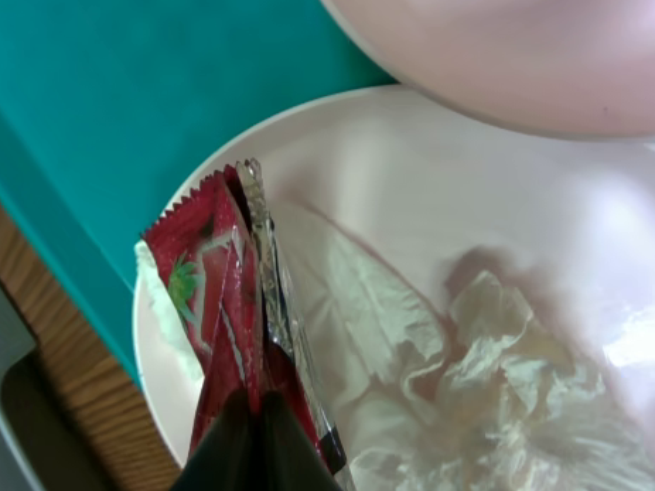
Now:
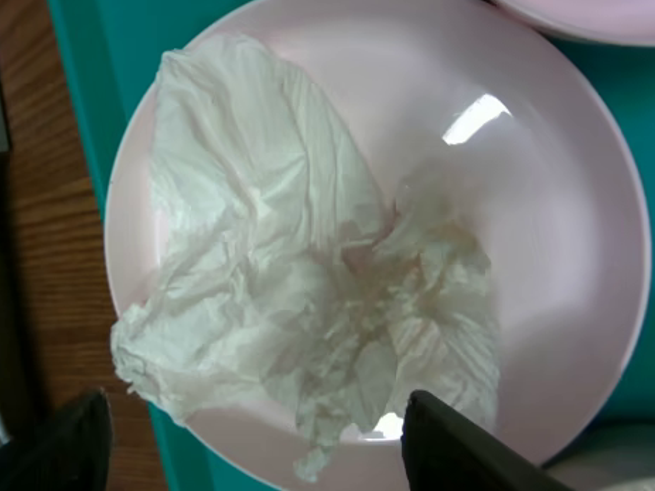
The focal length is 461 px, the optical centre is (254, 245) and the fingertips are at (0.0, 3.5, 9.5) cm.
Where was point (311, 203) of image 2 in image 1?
[356, 333]
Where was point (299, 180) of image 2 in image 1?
[331, 321]
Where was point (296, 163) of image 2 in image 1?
[322, 303]
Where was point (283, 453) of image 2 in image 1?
out of view
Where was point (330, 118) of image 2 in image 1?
[341, 244]
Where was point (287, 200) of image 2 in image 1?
[327, 347]
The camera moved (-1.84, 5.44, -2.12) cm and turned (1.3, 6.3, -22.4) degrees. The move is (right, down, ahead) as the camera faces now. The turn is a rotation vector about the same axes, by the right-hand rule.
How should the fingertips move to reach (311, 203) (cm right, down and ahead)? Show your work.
Match in image 1: (356, 333)
Lens distortion: small
Without the rotation = (356, 333) rotated by (-1.3, -6.3, 22.4) degrees = (263, 365)
Parallax in y = 365 - 203 = 162 px
Pixels from centre = 365 - 245 = 120 px
Depth = (focal length * move down - pixels from centre * move ahead) / parallax = (461 * 5.44 - 120 * (-2.12)) / 162 = (2507.84 - (-254.4)) / 162 = 2762.24 / 162 = 17.1 cm
Right of the camera = (x - centre x) * depth / focal length = (311 - 254) * 17.1 / 461 = 2.1 cm
Down from the camera = (y - centre y) * depth / focal length = (203 - 245) * 17.1 / 461 = -1.6 cm
From the fingertips = (right, down, depth) - fingertips = (2.1, -1.6, 17.1) - (0.0, 3.5, 9.5) = (2.1, -5.1, 7.6) cm
If I closed now, would that point be between the fingertips? no
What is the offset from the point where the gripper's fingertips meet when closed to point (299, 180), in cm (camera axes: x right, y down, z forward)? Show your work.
Match in image 1: (331, 321)
Lens distortion: small
Without the rotation = (331, 321) rotated by (-1.3, -6.3, 22.4) degrees = (245, 345)
Parallax in y = 345 - 180 = 165 px
Pixels from centre = 345 - 245 = 100 px
Depth = (focal length * move down - pixels from centre * move ahead) / parallax = (461 * 5.44 - 100 * (-2.12)) / 165 = (2507.84 - (-212)) / 165 = 2719.84 / 165 = 16.5 cm
Right of the camera = (x - centre x) * depth / focal length = (299 - 254) * 16.5 / 461 = 1.6 cm
Down from the camera = (y - centre y) * depth / focal length = (180 - 245) * 16.5 / 461 = -2.3 cm
From the fingertips = (right, down, depth) - fingertips = (1.6, -2.3, 16.5) - (0.0, 3.5, 9.5) = (1.6, -5.8, 7.0) cm
If I closed now, would that point be between the fingertips? no
